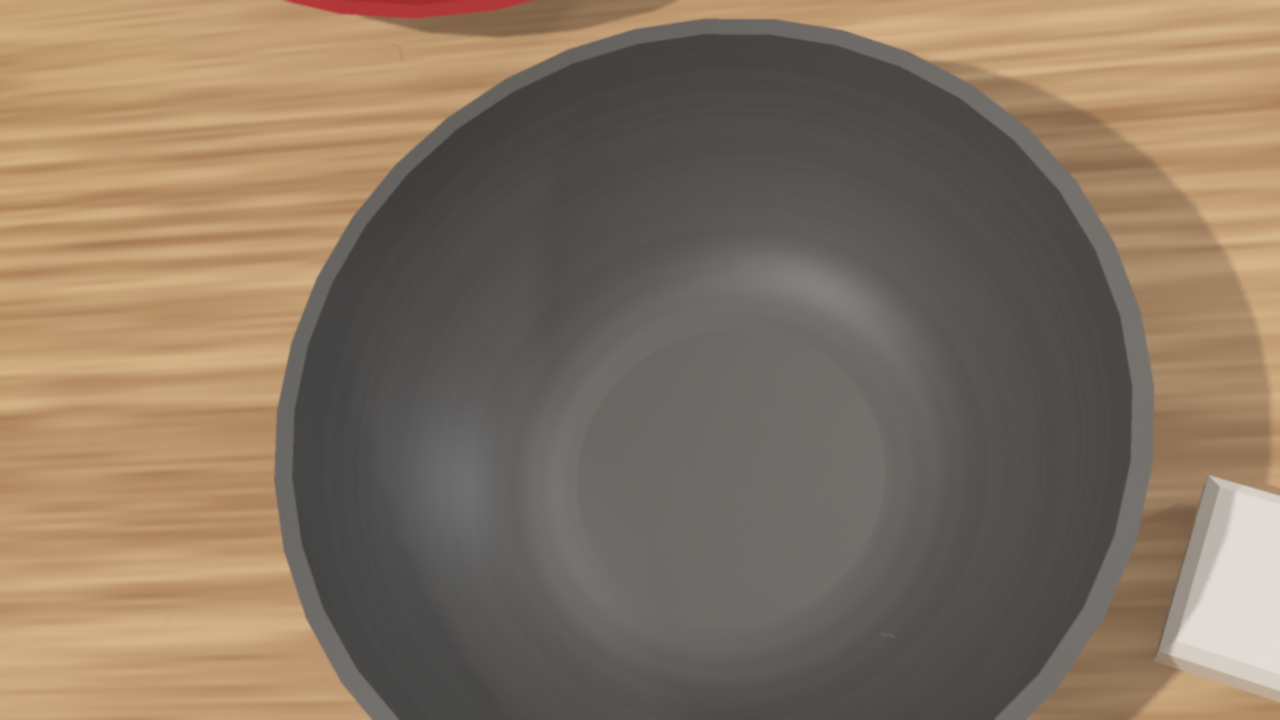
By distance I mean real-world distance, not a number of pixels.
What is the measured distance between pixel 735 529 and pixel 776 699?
0.101ft

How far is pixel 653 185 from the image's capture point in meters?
0.29

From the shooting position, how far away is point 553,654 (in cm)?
27.0

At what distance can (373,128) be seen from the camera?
0.33 metres

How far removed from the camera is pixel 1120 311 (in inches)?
9.38

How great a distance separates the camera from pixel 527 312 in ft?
0.95

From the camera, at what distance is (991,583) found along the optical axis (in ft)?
0.83

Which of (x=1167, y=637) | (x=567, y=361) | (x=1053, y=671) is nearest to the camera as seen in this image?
(x=1053, y=671)

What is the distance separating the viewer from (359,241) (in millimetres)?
268

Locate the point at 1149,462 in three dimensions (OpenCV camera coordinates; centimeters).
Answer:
(7.2, 1.5, 22.9)

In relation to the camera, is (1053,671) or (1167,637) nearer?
(1053,671)

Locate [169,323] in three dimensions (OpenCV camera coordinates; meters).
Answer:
(-0.093, -0.007, 0.319)

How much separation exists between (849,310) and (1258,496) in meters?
0.07

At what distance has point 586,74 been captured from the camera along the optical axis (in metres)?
0.27

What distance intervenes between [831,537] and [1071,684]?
0.04 metres

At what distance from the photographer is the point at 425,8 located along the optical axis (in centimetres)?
30.5

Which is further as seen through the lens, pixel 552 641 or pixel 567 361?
pixel 567 361

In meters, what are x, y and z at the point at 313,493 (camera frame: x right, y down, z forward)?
(-0.052, 0.021, 0.258)

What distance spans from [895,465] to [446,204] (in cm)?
8.9

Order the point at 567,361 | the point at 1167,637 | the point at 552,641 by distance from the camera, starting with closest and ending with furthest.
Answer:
the point at 1167,637, the point at 552,641, the point at 567,361

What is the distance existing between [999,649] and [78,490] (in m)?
0.18

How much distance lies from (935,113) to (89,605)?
0.18 meters
